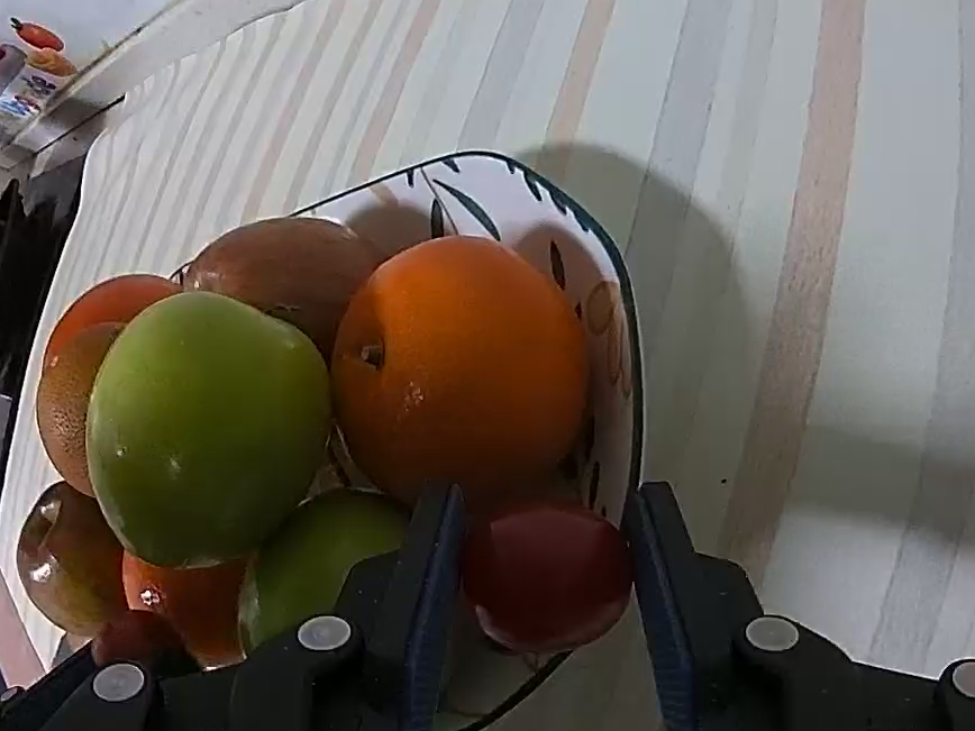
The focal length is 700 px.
Input: If every pixel's y were replaced by height minus y, which side would the green apple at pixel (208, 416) land on, right or left?
Output: Left.
Input: If this photo were rotated a full 360 degrees, would the small orange at pixel (457, 365) end up to the right or left of the green apple?
Output: Right.
